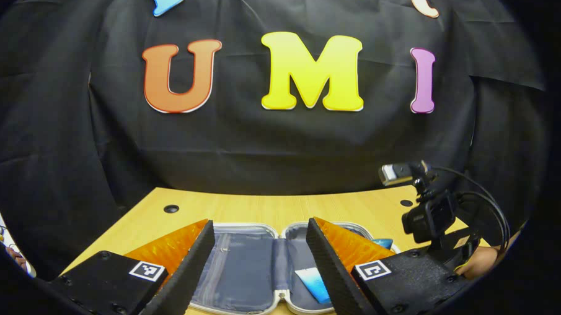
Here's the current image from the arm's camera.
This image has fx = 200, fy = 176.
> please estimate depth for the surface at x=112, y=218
58.8 cm
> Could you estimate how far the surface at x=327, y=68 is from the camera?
56.4 cm
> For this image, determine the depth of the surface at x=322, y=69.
56.4 cm
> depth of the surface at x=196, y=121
60.4 cm
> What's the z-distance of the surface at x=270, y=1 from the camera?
48.6 cm
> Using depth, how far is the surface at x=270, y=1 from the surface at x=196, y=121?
55.9 cm
